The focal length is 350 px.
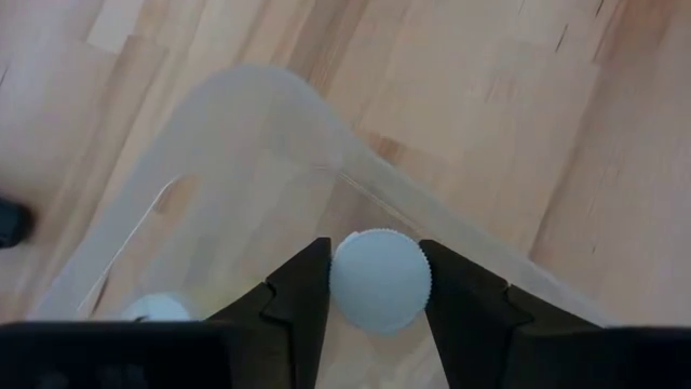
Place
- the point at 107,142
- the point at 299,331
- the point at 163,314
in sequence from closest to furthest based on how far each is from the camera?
the point at 299,331, the point at 163,314, the point at 107,142

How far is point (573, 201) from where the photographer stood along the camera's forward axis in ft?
0.511

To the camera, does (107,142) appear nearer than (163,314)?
No

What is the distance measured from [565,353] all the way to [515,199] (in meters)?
0.124

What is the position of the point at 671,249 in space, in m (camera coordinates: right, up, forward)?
(0.139, -0.022, 0.150)

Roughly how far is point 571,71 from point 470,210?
0.081 m

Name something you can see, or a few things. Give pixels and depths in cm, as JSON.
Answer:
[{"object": "white-capped medicine bottle", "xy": [377, 282], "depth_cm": 9.4}]

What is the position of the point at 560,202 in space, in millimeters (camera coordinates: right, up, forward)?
(96, -2, 156)

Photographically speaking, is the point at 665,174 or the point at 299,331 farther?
the point at 665,174

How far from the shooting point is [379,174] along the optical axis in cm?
16.6

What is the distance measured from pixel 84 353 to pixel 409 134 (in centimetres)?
15.1

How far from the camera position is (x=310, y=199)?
6.65 inches

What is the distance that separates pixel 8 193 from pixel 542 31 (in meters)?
0.288

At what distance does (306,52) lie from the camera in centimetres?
17.7

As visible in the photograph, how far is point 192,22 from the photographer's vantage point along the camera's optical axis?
0.186m

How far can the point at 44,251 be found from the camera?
181 mm

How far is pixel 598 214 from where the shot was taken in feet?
0.505

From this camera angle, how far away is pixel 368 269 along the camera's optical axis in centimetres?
9.5
